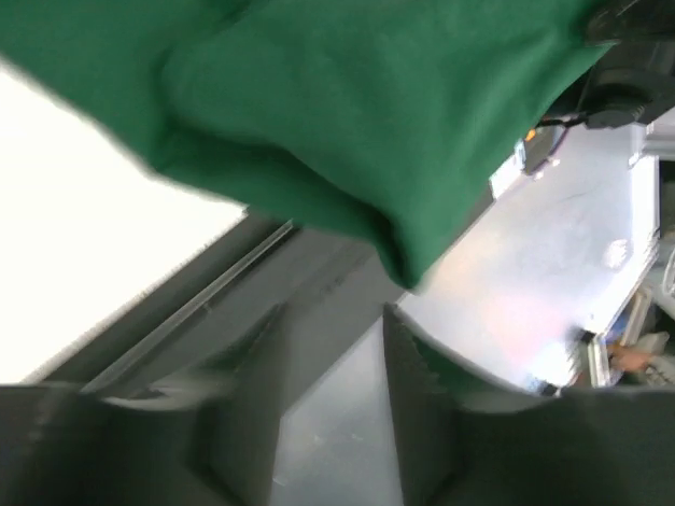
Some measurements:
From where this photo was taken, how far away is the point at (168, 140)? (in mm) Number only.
250
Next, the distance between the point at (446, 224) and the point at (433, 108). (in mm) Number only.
61
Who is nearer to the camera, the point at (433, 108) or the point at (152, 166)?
point at (433, 108)
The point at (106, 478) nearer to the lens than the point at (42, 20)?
Yes
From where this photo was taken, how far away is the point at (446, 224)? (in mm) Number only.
229
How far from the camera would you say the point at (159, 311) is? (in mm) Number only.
277
